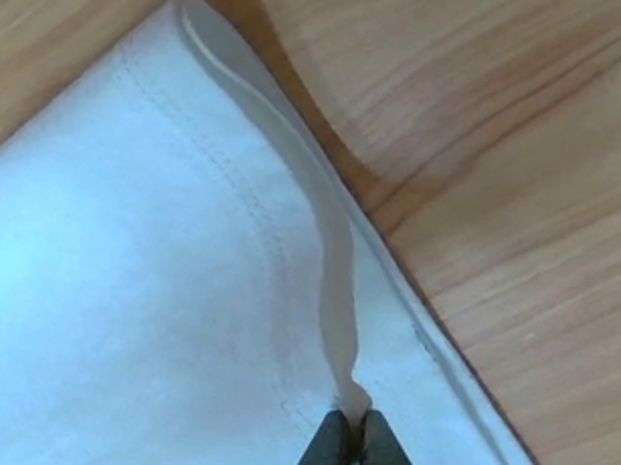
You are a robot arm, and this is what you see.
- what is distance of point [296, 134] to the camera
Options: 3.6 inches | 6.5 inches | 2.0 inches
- 6.5 inches
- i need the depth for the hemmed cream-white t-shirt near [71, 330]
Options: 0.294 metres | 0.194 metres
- 0.194 metres
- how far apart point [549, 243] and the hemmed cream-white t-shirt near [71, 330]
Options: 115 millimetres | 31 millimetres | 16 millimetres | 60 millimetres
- 115 millimetres
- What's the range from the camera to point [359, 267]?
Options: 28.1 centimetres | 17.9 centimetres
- 17.9 centimetres
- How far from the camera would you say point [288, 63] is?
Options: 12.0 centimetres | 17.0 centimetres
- 17.0 centimetres
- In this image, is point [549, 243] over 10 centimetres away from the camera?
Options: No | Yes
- Yes
